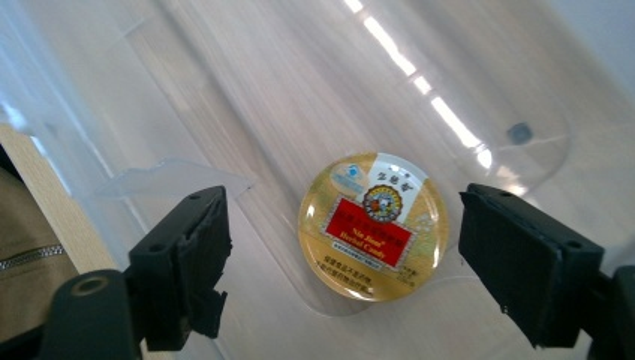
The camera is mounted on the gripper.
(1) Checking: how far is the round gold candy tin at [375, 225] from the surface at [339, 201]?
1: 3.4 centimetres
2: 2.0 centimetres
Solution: 2
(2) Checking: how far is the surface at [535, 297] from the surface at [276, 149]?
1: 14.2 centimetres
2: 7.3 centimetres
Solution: 1
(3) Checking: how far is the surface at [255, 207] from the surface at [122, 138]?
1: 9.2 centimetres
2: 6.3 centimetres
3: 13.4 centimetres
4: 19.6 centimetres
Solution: 1
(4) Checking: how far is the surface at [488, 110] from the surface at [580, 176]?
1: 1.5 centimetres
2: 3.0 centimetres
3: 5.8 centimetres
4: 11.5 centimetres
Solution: 3
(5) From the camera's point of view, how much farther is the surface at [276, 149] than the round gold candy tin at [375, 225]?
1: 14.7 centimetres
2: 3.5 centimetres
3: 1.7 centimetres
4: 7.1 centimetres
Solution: 2
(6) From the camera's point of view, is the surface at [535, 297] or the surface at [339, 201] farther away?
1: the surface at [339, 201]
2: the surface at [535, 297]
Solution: 1
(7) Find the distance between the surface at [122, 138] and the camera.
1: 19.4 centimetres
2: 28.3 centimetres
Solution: 1
